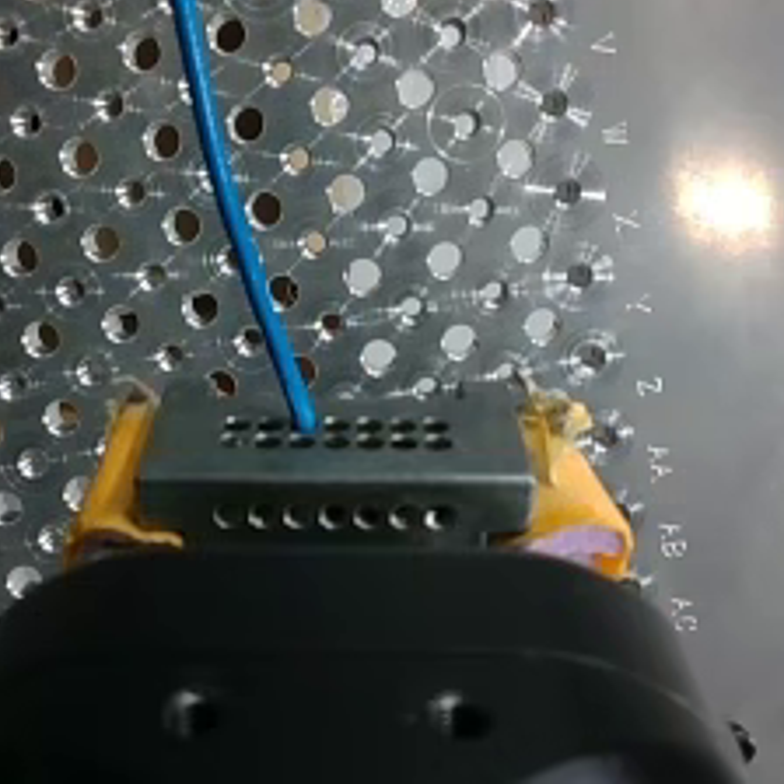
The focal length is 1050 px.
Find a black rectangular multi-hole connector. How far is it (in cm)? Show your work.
Position in the image: (411, 470)
Endpoints: (141, 465), (526, 465)
Size in pixels = 526 − 141 = 385 px
True size ≈ 4.1 cm
Depth = focal length × true size ÷ size in pixels = 1050 × 4.1 ÷ 385 = 11.2 cm
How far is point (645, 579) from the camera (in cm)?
27.9
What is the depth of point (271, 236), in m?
0.265
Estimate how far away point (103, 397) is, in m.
0.270
